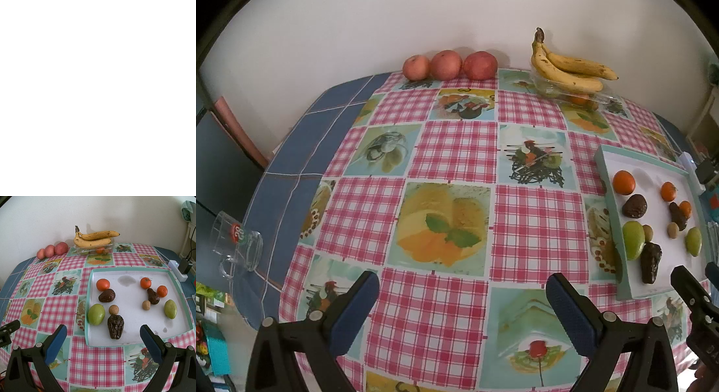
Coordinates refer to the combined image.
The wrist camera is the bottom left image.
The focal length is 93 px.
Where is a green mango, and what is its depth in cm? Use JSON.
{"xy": [96, 314], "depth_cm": 20.0}
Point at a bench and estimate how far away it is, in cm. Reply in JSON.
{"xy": [55, 304], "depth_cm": 26.4}
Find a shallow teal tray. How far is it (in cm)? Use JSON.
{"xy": [178, 292], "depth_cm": 23.0}
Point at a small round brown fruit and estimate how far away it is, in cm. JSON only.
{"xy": [114, 309], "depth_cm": 21.8}
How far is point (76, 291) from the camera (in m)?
0.285
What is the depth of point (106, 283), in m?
0.253
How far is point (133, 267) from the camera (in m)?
0.284
